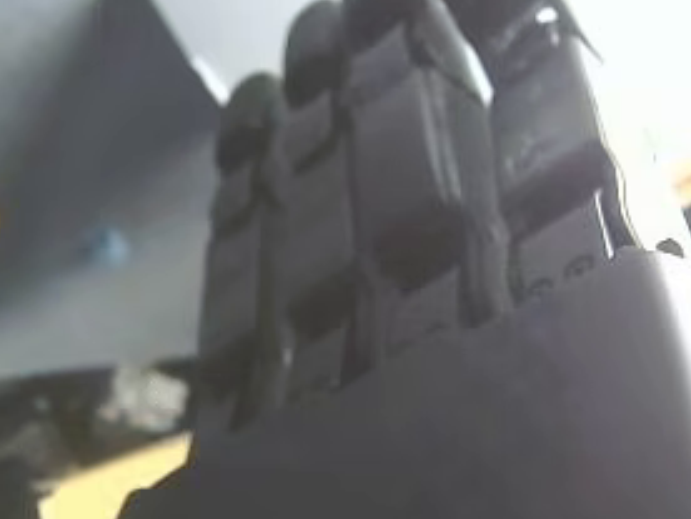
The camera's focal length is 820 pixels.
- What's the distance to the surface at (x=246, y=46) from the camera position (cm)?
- Around 26.3cm.
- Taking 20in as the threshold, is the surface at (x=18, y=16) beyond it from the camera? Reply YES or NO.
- NO.
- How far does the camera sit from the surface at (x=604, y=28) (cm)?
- Around 23.0cm.
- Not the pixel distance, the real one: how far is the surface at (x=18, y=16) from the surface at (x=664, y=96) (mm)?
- Around 210mm.
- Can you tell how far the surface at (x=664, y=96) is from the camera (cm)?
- Around 22.4cm.
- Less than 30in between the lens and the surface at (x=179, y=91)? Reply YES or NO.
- YES.
